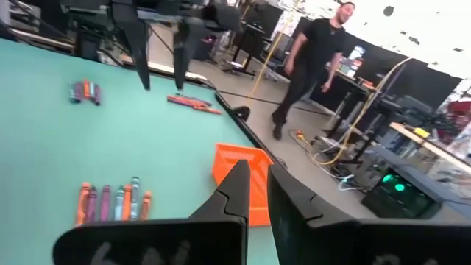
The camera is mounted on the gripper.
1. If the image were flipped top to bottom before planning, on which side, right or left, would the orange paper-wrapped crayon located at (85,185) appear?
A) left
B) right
A)
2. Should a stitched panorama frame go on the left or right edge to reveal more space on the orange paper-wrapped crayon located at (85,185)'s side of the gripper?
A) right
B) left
B)
